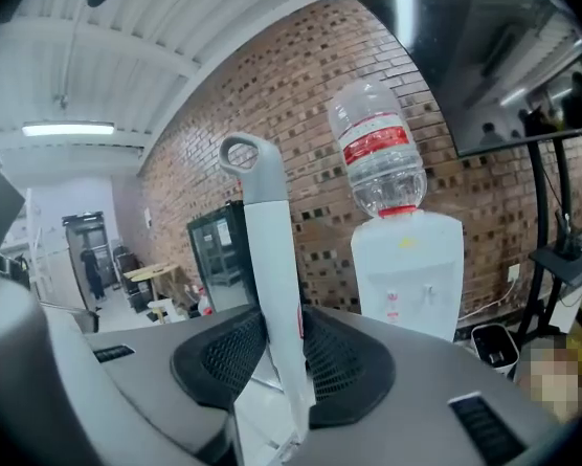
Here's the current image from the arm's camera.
[request] Need to know the nearer one: the point at column 175, row 186 or the white handle located at column 265, row 221. Answer in a sentence.
[reply] The white handle located at column 265, row 221 is closer to the camera.
[request] Identify the one closer to the camera: the point at column 159, row 175 or the point at column 150, row 256. Answer in a sentence.
[reply] The closer one is the point at column 159, row 175.
[request] Quick check: how far is the point at column 175, row 186 from the white handle located at column 265, row 221 (centimeters)? Tell me briefly.
[reply] Approximately 204.1 cm.
[request] For the point at column 397, row 315 and the point at column 318, row 186, which is farther from the camera? Tell me briefly.
[reply] Farther: the point at column 318, row 186
